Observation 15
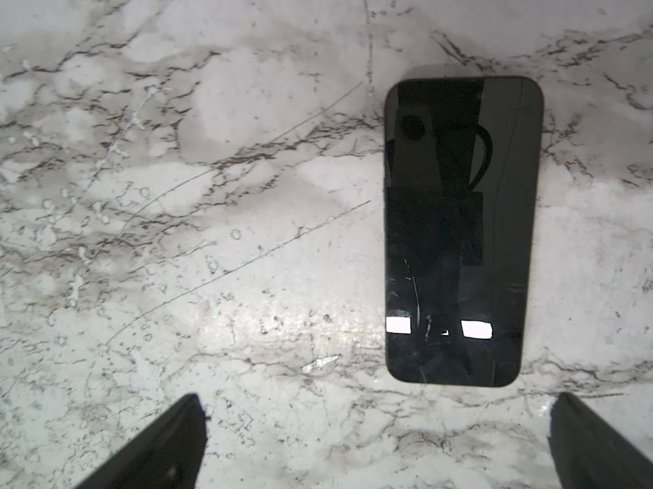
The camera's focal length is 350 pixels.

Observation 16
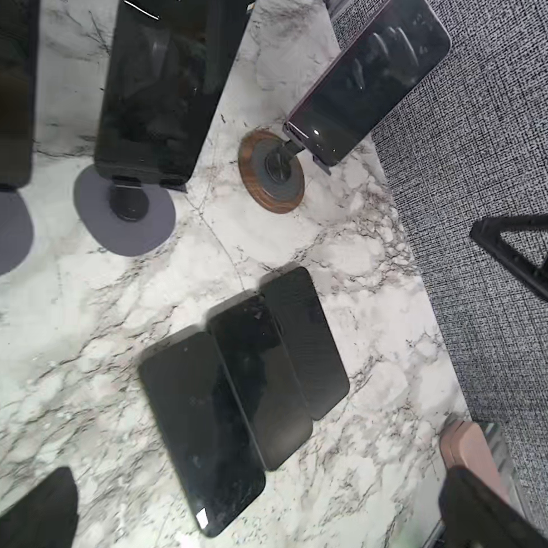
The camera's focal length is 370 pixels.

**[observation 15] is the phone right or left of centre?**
right

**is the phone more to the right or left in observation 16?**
left

